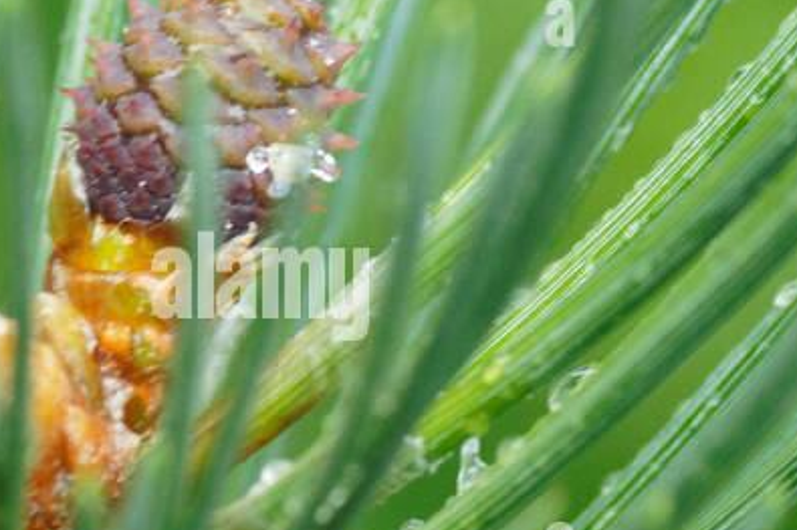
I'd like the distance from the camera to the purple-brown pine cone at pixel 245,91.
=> 13.4 cm
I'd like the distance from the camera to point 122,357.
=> 13.7 cm
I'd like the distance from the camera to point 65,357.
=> 13.5 cm
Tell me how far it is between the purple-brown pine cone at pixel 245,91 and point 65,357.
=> 1.2 cm
